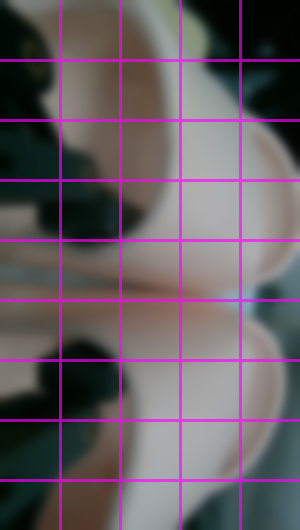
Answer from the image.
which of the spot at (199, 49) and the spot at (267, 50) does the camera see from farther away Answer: The spot at (267, 50).
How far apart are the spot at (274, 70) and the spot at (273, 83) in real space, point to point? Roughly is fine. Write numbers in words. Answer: Six centimetres.
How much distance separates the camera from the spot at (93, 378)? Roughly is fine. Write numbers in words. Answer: Seven centimetres.
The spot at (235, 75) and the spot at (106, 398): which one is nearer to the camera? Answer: The spot at (106, 398).
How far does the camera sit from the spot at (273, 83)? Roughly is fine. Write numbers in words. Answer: One hundred twenty-eight centimetres.
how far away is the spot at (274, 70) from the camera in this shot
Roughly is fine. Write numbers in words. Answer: One hundred twenty-three centimetres.
